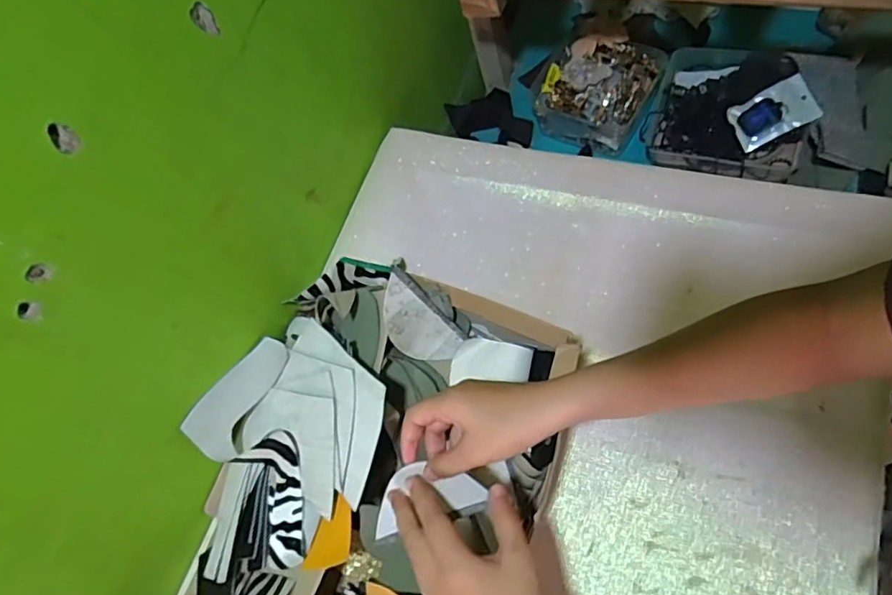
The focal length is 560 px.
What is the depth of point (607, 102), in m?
0.80
